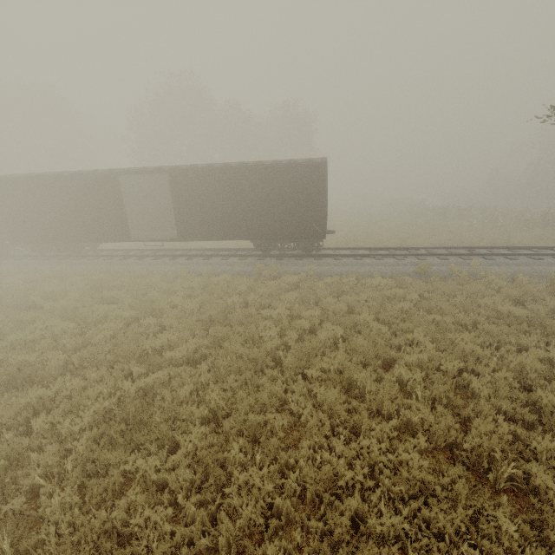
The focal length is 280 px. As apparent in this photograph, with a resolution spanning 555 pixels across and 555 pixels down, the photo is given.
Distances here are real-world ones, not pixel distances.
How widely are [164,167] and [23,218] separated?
9.15m

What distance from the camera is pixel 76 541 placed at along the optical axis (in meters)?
3.40

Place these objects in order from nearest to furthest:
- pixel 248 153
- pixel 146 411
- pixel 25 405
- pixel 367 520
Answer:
pixel 367 520 → pixel 146 411 → pixel 25 405 → pixel 248 153

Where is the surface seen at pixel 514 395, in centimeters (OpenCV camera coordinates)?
(494, 245, 578)

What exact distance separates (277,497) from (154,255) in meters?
15.1

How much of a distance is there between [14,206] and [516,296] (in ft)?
81.5

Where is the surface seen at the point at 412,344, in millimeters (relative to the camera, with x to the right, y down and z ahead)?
(3903, 1945, 8031)

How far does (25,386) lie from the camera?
665 centimetres

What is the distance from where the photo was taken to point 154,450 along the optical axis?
472 centimetres

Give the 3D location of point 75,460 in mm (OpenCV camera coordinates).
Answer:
(-3369, 3052, 4617)

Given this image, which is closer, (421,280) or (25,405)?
(25,405)

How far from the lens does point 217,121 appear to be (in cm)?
3139

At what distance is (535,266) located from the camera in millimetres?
12711

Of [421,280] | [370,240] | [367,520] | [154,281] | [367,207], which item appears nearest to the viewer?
[367,520]

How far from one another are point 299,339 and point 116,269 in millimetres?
11757

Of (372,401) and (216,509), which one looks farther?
(372,401)

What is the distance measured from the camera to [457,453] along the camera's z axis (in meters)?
4.61

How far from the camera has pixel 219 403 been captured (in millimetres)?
5461

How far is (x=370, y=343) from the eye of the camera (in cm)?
755

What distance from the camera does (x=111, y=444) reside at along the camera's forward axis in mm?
4969

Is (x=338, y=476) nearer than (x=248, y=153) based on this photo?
Yes

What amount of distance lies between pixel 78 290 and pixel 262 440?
11564 millimetres
